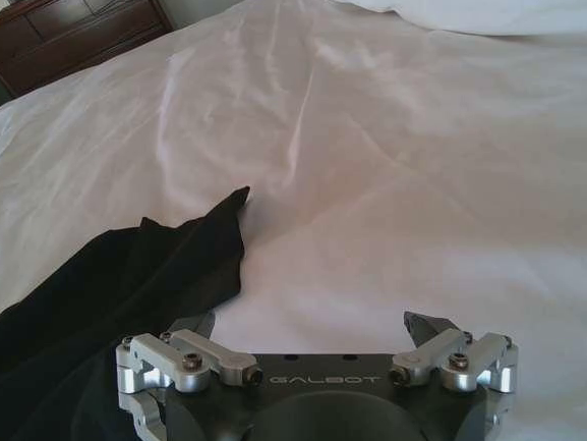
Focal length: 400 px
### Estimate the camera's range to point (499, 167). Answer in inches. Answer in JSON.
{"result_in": 11.8}

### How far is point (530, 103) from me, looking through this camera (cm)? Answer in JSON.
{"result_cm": 35.0}

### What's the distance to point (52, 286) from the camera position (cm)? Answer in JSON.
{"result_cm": 37.9}

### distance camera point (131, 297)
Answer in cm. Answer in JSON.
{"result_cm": 34.7}

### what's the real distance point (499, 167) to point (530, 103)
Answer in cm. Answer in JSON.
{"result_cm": 9.6}

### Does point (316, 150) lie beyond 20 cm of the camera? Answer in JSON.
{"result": true}

